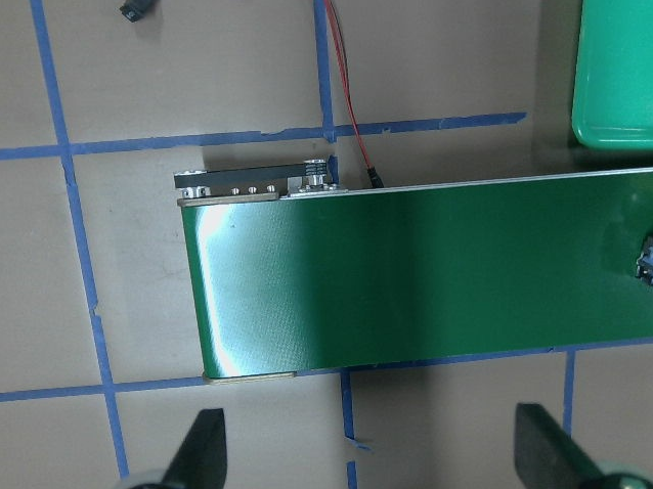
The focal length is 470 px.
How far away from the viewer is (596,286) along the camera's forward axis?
16.02 inches

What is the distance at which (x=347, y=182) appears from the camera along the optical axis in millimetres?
447

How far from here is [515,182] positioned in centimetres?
38.3

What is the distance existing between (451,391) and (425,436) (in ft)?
0.193

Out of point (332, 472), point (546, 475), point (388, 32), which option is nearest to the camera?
point (546, 475)

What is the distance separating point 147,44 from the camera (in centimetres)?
41.1

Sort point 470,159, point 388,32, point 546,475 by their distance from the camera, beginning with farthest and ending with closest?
point 470,159, point 388,32, point 546,475

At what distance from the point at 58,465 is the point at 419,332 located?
1.322 feet

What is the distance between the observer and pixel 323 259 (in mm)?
388

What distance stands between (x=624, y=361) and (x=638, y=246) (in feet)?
0.551

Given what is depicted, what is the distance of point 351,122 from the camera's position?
435mm

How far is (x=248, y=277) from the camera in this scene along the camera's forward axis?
38.8cm

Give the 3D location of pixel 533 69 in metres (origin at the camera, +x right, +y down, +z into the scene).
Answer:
(0.189, -0.160, 0.433)

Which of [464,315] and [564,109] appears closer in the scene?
[464,315]

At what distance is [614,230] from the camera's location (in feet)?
1.304

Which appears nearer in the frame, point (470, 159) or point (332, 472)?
point (470, 159)

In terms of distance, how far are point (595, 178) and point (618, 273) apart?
0.287 feet

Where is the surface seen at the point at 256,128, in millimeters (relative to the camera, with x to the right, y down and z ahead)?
(-64, -105, 432)

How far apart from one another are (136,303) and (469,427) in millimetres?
369

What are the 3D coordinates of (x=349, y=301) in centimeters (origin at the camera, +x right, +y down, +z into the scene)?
(1.9, 4.8, 39.6)

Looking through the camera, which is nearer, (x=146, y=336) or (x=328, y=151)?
(x=328, y=151)

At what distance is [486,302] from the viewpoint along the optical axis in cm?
40.4

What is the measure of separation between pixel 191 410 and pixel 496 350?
30.8cm
